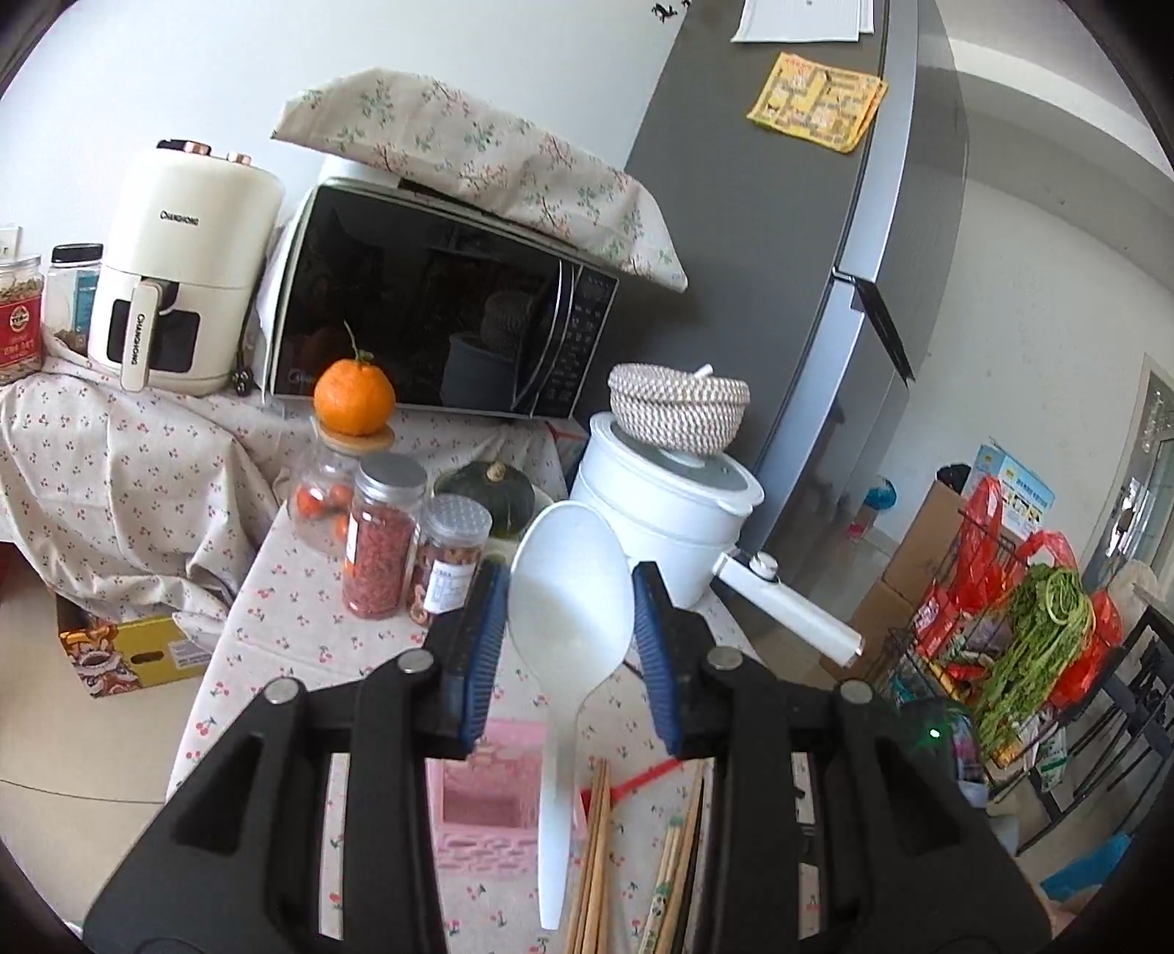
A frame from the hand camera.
Is the woven basket more than 5 cm in width? Yes or no?
yes

Tell me the actual length of the woven basket. (Unit: cm) A rough figure will do.
16 cm

Estimate how far the microwave at (440, 315) lies from the woven basket at (679, 403) in the physical scene. (Unit: cm) A rough figure will do.
30 cm

